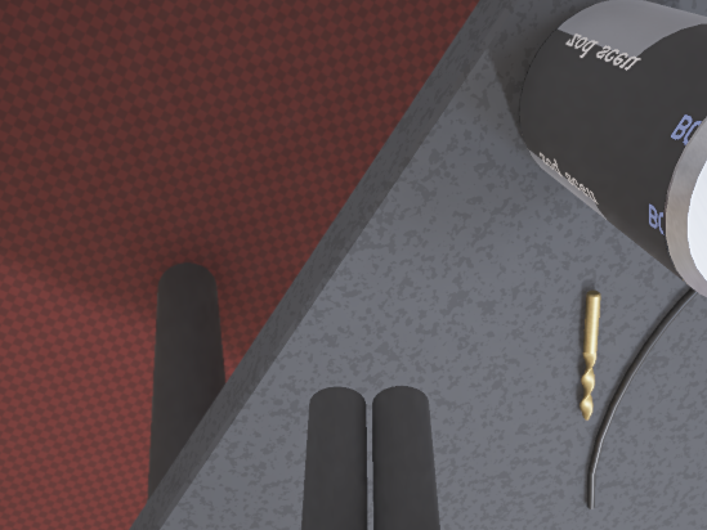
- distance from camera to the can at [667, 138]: 8.1in
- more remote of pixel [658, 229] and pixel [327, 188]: Pixel [327, 188]
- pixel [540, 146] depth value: 11.1in
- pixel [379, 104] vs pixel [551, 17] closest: Pixel [551, 17]
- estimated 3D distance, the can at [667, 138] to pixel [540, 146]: 3.1in
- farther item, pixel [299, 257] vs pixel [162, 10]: Pixel [299, 257]
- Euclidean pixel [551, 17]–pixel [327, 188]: 35.1in
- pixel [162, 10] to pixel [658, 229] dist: 36.5in
